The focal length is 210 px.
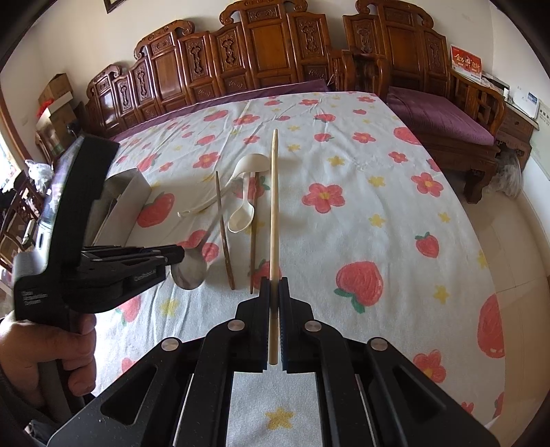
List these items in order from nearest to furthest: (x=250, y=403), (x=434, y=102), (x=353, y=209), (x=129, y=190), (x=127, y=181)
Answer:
(x=250, y=403)
(x=353, y=209)
(x=129, y=190)
(x=127, y=181)
(x=434, y=102)

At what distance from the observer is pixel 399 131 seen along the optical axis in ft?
1.151

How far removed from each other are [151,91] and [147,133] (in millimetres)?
892

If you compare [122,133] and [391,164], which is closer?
[391,164]

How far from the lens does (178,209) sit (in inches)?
12.01

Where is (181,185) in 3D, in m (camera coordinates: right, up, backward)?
(-0.164, 0.082, -0.344)

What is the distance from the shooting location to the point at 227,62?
946 mm

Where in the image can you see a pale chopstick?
[274, 206]

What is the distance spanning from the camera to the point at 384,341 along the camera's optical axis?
6.5 cm

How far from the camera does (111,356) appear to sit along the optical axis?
0.172 metres

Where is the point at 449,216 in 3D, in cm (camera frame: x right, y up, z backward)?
(23.7, 2.1, -21.4)

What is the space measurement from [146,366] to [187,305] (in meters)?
0.167

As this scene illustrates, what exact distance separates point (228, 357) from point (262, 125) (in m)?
0.465

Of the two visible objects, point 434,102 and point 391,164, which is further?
point 434,102

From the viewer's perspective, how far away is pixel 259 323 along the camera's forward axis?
0.083 meters

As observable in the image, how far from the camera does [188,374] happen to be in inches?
2.47

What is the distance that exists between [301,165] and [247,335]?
28.4 cm

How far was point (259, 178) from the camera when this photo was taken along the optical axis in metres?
0.313
